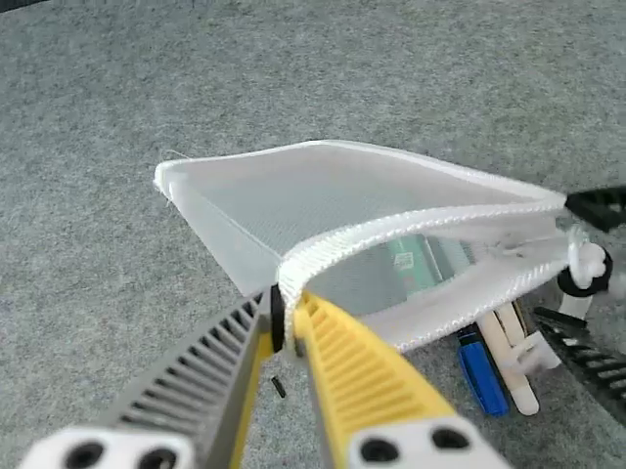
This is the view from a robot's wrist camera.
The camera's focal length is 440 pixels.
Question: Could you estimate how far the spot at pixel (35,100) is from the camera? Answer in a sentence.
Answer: The spot at pixel (35,100) sits about 358 mm away.

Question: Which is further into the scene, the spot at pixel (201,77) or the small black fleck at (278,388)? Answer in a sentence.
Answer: The spot at pixel (201,77) is farther.

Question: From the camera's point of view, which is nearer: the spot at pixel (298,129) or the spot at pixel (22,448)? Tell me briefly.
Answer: Should be the spot at pixel (22,448).

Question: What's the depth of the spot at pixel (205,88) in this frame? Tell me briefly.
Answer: 354 mm from the camera.

